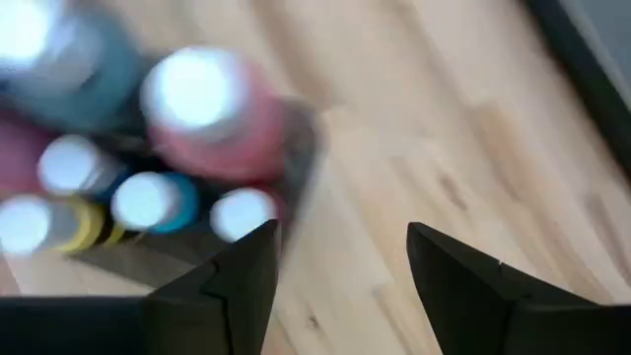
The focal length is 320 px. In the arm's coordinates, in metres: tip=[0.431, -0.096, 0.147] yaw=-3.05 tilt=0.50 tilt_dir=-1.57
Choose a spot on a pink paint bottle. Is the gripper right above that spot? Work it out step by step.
Pink paint bottle: pixel (25, 139)
Where the gripper would land: (318, 226)
Gap right in the image ≈ -0.155 m
Gap up in the image ≈ 0.044 m
Image right, in the arm's axes = (cos(yaw), sin(yaw)) = (cos(-3.05), sin(-3.05)) = (-0.996, -0.091)
Image up, in the arm's axes = (-sin(yaw), cos(yaw)) = (0.091, -0.996)
Move = gap right × image right + gap up × image up = -0.155 × (-0.996, -0.091) + 0.044 × (0.091, -0.996) = (0.158, -0.030) m
Goal = tip + move = (0.431, -0.096) + (0.158, -0.030) = (0.589, -0.126) m
Length of the move = √(0.158² + (-0.030)²) = 0.161 m
Lined up (within 0.02 m)? 0.161 ≥ 0.02, so no
